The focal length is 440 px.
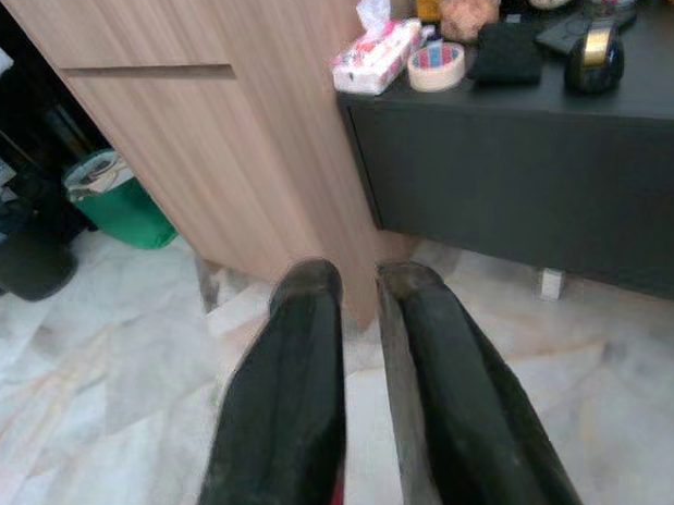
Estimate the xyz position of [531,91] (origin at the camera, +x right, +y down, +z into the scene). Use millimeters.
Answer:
(279, -231, 624)

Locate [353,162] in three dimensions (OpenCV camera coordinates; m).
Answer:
(0.031, -0.178, 0.871)

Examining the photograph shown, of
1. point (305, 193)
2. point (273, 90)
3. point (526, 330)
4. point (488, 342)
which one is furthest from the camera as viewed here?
point (526, 330)

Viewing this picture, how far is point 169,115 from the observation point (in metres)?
0.789

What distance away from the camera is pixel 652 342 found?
0.881 meters

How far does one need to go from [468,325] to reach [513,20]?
0.812m

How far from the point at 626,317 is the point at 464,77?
2.060ft

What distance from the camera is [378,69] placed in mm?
702

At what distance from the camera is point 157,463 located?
3.342 feet

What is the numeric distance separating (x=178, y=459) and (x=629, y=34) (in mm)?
1192

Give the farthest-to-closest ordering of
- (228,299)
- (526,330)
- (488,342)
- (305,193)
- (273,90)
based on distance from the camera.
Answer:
1. (228,299)
2. (526,330)
3. (305,193)
4. (273,90)
5. (488,342)

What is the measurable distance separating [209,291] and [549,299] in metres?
0.934

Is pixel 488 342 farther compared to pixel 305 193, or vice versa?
pixel 305 193

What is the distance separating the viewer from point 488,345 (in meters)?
0.069

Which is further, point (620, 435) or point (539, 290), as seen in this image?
point (539, 290)

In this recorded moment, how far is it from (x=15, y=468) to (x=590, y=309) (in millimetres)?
1439

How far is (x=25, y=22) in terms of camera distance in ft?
2.677

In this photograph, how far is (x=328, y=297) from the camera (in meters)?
0.075

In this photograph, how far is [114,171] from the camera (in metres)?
1.520

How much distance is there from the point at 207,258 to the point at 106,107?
52.3 cm

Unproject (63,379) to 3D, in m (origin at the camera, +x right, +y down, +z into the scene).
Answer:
(-0.792, 0.367, 1.276)

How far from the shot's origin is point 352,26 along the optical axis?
0.766 m

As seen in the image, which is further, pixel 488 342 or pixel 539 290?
pixel 539 290
